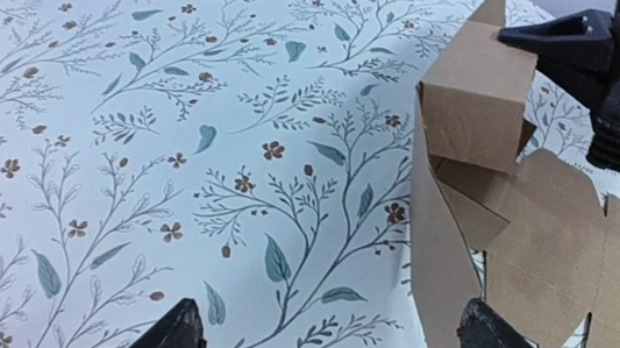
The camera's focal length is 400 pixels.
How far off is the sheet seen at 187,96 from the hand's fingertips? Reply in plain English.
The straight-line distance between the gripper tips and the sheet seen at 187,96 is 24.7 centimeters.
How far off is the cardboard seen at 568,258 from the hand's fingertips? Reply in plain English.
The straight-line distance between the gripper tips and the cardboard seen at 568,258 is 25.4 centimeters.
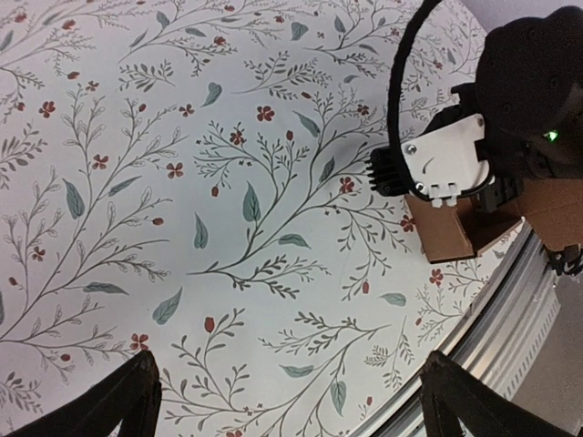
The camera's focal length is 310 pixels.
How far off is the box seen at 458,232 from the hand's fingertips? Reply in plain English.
The straight-line distance between the gripper tips and the box seen at 458,232 is 20.7 centimeters.
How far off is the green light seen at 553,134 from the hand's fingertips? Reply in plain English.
The straight-line distance between the gripper tips and the green light seen at 553,134 is 14.3 centimeters.
